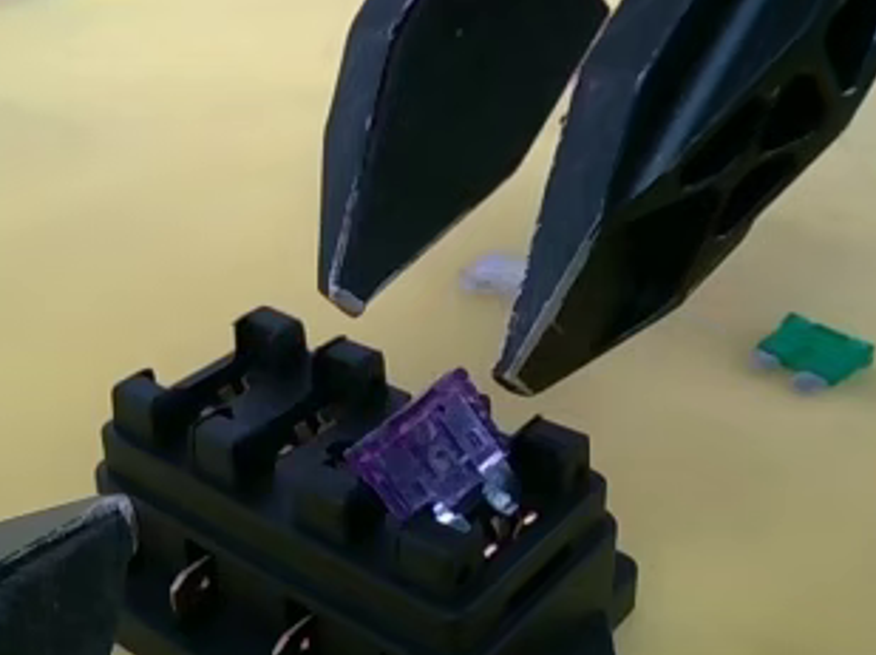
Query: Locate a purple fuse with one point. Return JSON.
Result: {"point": [432, 455]}
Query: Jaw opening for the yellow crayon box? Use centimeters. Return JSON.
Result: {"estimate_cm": null}
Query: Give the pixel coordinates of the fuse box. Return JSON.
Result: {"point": [367, 591]}
